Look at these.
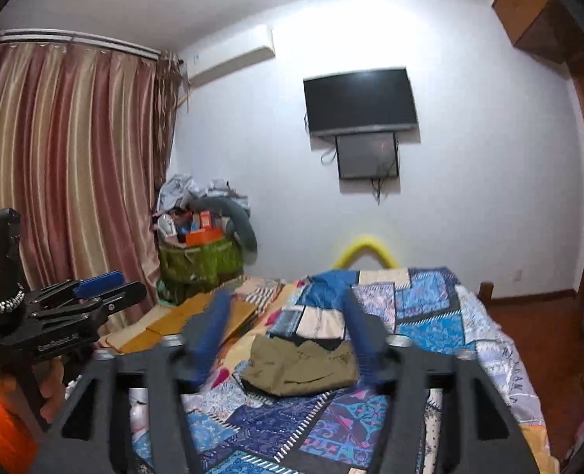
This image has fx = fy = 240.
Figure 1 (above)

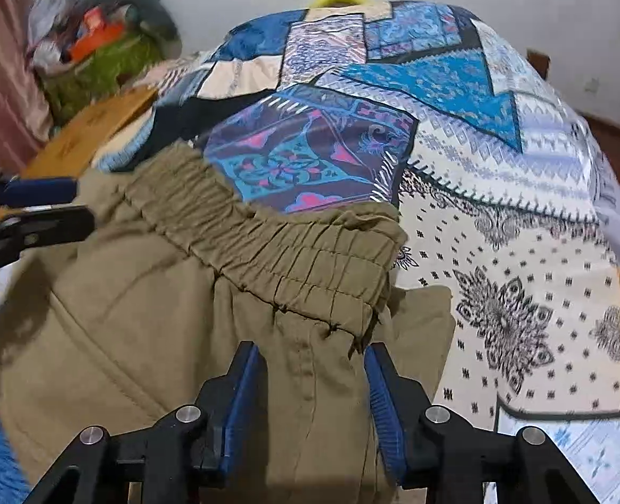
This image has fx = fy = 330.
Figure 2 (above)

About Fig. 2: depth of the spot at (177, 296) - 0.13 m
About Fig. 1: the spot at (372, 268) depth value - 1.66 m
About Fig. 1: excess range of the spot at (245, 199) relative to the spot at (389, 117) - 0.57 m
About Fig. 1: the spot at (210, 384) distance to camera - 0.54 m
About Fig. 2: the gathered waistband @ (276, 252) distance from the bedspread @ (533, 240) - 0.26 m
